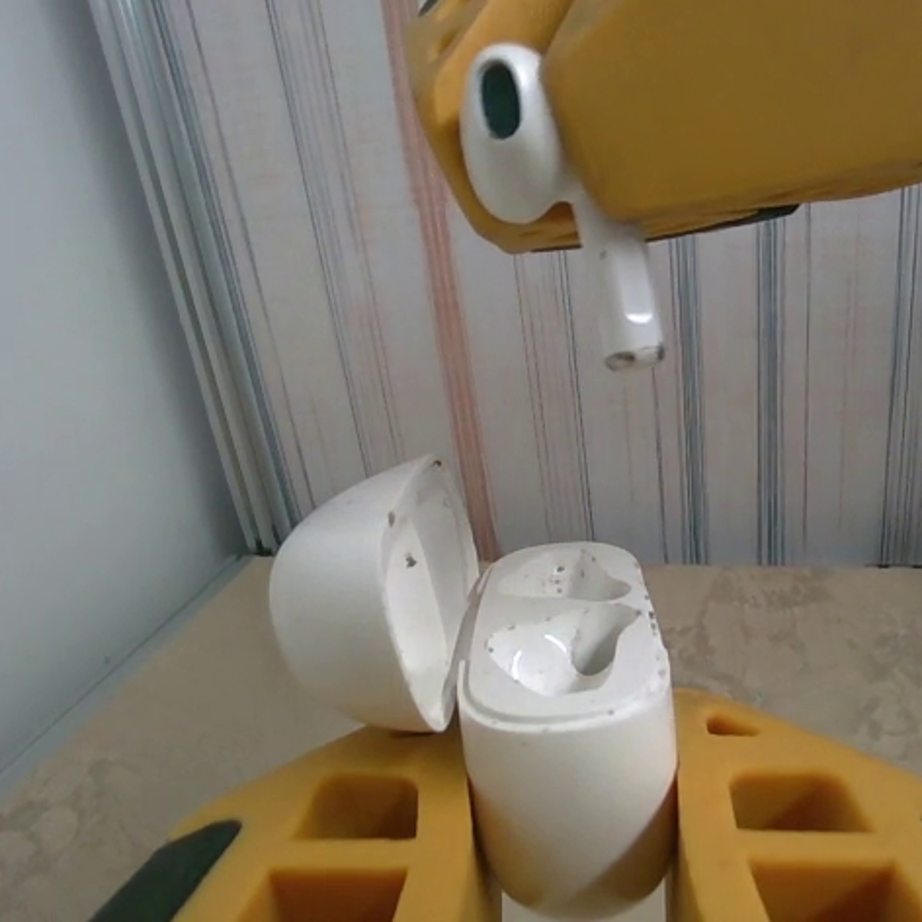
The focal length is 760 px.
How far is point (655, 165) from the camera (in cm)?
7.0
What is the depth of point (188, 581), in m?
0.84
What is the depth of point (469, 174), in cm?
7.5
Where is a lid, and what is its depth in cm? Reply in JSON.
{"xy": [374, 579], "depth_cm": 6.6}
